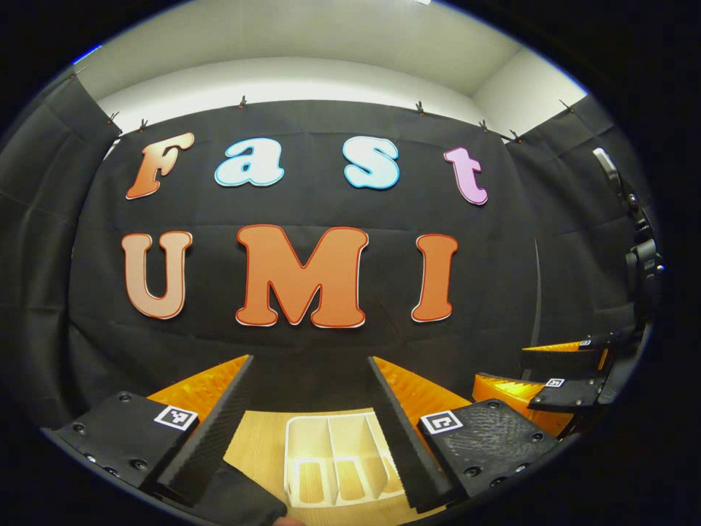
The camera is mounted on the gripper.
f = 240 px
### Find the depth of the spot at <304, 310>. Measure in meters. A rough figure will do.
roughly 0.63 metres

### Estimate how far from the lens the spot at <450, 305> is. Measure in meters. A rough figure will do.
roughly 0.72 metres

### Distance of the spot at <461, 383> from the lens? Measure in meters. A rough figure will do.
roughly 0.72 metres

### How far is the spot at <446, 345> from me, looking through this camera? Measure in meters. A rough figure will do.
roughly 0.71 metres

